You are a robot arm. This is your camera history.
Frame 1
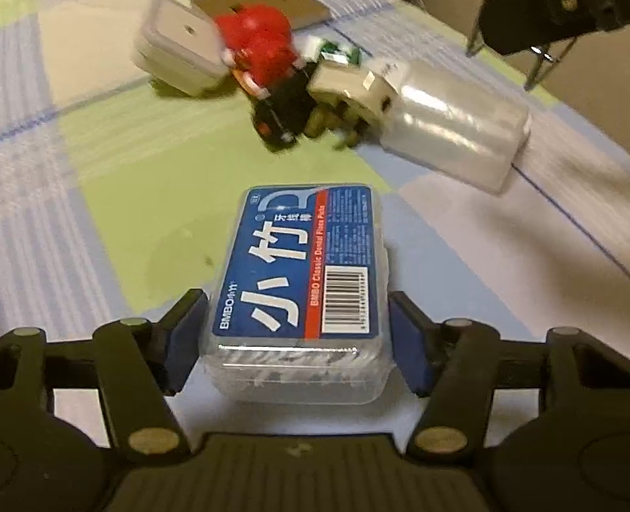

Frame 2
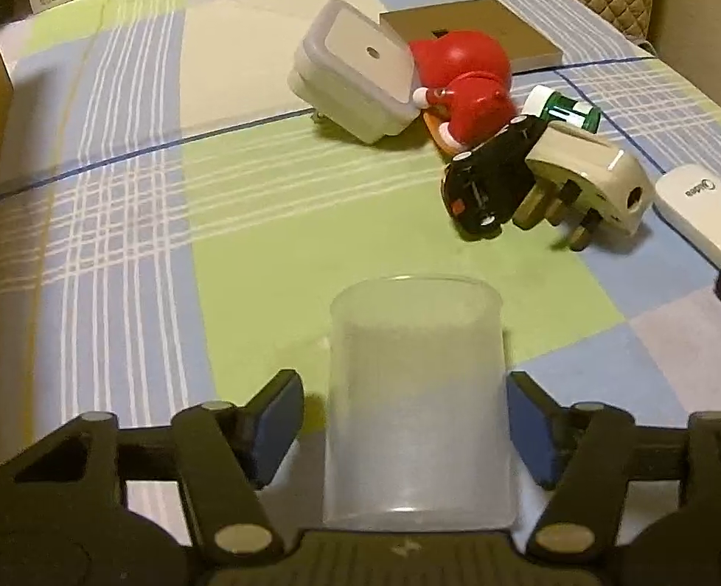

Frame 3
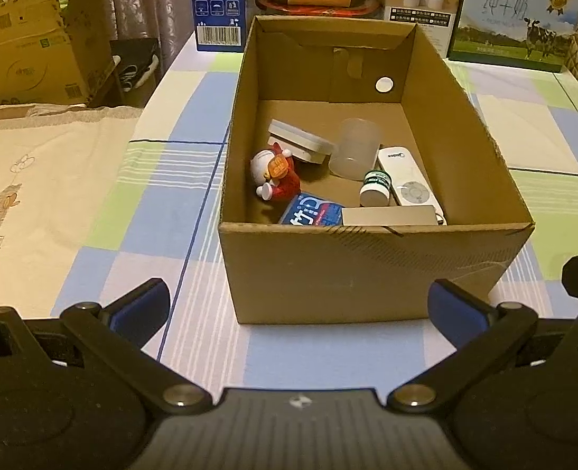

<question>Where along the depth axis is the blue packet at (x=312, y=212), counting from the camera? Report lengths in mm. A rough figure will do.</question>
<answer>368 mm</answer>
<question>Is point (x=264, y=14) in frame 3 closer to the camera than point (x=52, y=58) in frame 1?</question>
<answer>No</answer>
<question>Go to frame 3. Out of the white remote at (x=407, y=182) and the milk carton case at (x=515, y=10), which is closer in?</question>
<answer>The white remote</answer>
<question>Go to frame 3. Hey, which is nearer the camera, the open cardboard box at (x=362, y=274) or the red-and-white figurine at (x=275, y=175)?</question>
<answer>The open cardboard box</answer>
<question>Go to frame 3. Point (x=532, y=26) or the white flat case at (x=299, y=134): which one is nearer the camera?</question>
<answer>The white flat case at (x=299, y=134)</answer>
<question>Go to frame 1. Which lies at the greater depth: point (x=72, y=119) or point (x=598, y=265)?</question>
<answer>Point (x=72, y=119)</answer>
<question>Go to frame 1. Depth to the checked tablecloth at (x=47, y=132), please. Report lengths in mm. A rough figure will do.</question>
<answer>280 mm</answer>
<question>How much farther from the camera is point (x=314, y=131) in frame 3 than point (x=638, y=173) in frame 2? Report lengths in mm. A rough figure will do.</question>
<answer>310 mm</answer>
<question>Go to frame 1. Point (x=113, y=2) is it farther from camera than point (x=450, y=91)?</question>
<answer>Yes</answer>
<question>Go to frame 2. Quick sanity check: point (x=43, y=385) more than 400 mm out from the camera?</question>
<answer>No</answer>
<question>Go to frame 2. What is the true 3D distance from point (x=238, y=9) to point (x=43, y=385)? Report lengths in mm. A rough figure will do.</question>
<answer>301 mm</answer>
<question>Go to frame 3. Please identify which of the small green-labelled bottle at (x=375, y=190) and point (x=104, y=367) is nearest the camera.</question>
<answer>Point (x=104, y=367)</answer>
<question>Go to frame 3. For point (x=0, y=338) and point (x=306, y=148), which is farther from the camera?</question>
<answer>Point (x=306, y=148)</answer>
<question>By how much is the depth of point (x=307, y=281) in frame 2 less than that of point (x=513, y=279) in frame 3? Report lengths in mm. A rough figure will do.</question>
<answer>146 mm</answer>
